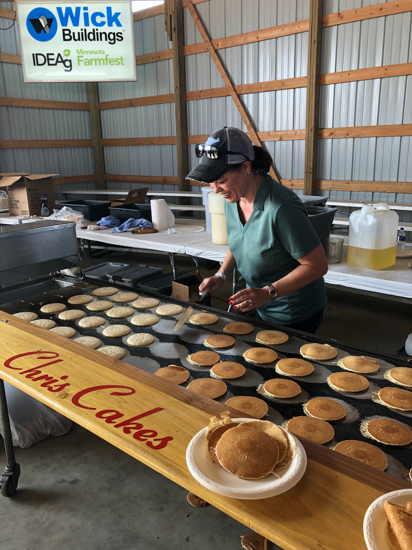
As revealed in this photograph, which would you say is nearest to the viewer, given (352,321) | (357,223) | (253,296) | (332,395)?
(332,395)

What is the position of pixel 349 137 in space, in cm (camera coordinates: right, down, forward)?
(202, -193, 566)

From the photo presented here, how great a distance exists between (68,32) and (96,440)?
18.7 feet

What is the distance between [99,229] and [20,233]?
7.07 ft

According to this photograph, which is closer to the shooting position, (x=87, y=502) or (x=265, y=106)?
(x=87, y=502)

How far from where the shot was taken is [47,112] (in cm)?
820

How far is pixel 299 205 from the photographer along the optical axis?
5.32 feet

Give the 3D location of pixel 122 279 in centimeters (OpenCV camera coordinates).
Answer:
(-63, 4, 304)

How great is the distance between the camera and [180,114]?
734 cm

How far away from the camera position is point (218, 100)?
22.7ft

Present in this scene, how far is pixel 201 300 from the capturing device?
2.49 m

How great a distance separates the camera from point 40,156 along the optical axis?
8.20 meters

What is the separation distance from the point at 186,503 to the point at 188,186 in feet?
21.0

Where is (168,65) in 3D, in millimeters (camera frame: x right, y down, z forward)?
(-684, -3848, 7402)

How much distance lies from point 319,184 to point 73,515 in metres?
5.44

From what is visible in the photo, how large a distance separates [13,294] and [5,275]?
128 mm

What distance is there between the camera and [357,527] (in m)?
0.68

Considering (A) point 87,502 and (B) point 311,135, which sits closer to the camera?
(A) point 87,502

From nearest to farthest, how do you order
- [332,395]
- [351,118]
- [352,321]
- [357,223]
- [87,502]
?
[332,395] → [87,502] → [357,223] → [352,321] → [351,118]

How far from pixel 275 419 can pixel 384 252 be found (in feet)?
6.03

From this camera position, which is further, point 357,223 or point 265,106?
point 265,106

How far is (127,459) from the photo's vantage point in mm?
2219

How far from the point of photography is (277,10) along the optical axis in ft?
19.4
